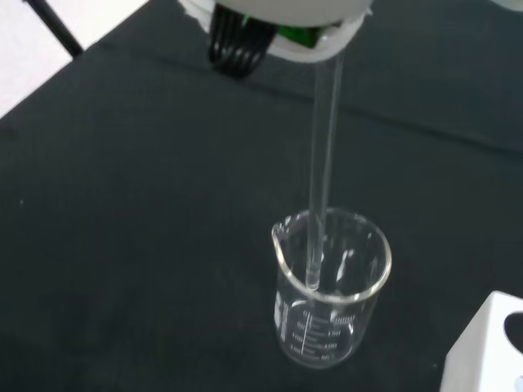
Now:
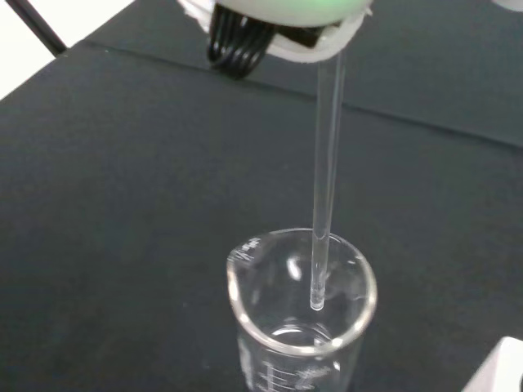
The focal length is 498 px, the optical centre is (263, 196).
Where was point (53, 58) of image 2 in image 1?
[70, 59]
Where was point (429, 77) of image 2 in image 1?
[414, 80]
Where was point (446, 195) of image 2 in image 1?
[433, 183]
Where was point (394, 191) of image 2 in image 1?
[389, 180]
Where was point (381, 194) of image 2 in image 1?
[378, 183]
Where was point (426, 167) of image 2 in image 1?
[416, 159]
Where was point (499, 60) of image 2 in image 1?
[475, 66]
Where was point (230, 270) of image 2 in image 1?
[275, 240]
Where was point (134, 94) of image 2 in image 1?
[152, 93]
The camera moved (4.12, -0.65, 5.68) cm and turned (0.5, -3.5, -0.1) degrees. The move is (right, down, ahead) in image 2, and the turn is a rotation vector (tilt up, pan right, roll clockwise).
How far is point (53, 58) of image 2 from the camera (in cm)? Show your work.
Same point in image 1: (70, 59)
Lens distortion: small
Corrected for the turn = (70, 59) rotated by (-0.5, 3.5, 0.1) degrees = (105, 66)
Disparity in x = 105 - 53 = 52 px
Pixels from centre = 105 - 263 = -158 px
Depth = (focal length * move right - pixels from centre * move ahead) / disparity = (498 * 4.12 - (-158) * 5.68) / 52 = (2051.76 - (-897.44)) / 52 = 2949.2 / 52 = 56.7 cm
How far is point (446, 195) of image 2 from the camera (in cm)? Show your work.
Same point in image 1: (433, 183)
Lens distortion: small
Corrected for the turn = (433, 183) rotated by (-0.5, 3.5, 0.1) degrees = (468, 187)
Disparity in x = 468 - 446 = 22 px
Pixels from centre = 468 - 263 = 205 px
Depth = (focal length * move right - pixels from centre * move ahead) / disparity = (498 * 4.12 - 205 * 5.68) / 22 = (2051.76 - 1164.4) / 22 = 887.36 / 22 = 40.3 cm
